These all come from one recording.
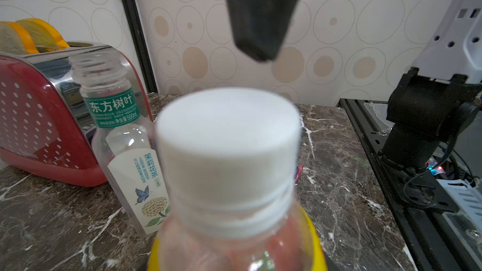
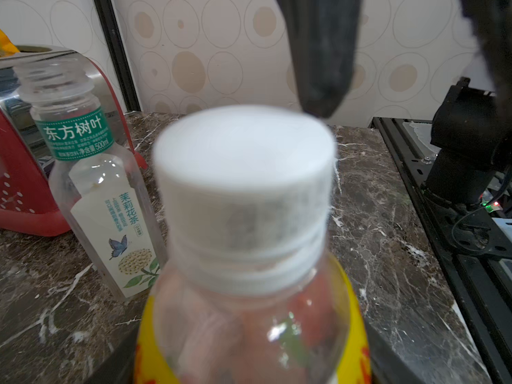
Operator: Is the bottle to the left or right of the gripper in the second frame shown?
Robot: Left.
